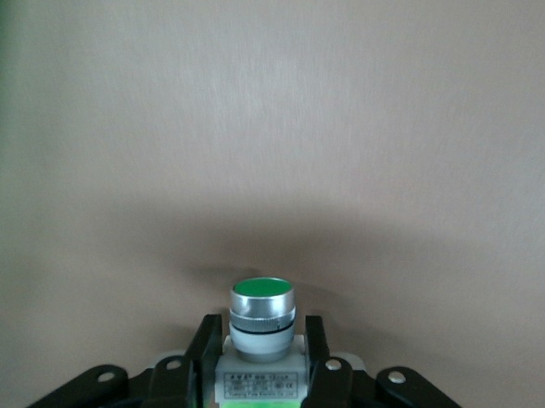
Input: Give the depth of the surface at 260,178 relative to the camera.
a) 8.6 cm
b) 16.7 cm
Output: b
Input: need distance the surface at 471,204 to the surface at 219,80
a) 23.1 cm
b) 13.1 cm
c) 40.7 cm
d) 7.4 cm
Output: b
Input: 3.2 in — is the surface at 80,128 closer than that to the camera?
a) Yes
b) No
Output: b
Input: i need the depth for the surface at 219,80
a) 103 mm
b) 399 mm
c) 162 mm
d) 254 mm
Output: c
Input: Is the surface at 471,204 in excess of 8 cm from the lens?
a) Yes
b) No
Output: a
